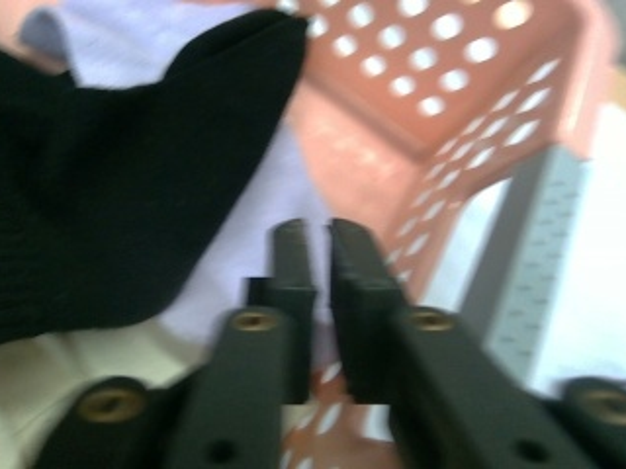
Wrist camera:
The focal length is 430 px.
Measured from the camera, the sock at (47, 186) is 11.4 centimetres away.
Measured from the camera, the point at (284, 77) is 16.4 centimetres away.
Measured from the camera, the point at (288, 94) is 16.3 centimetres away.
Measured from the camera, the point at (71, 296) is 9.8 centimetres away.
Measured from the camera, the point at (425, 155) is 19.4 centimetres away.
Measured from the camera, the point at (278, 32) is 16.8 centimetres away.
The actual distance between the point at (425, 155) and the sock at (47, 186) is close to 14.9 centimetres.
